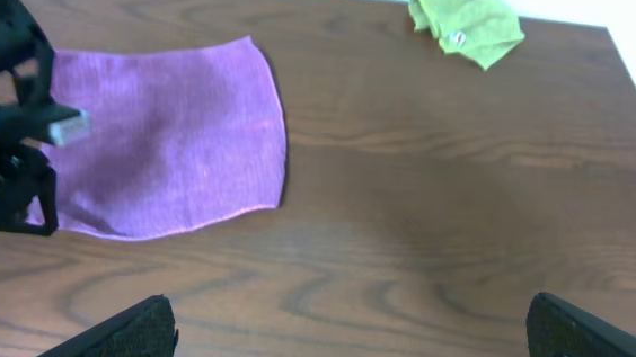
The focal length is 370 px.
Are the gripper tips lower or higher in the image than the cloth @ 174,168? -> lower
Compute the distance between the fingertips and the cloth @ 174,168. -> about 43.1 cm
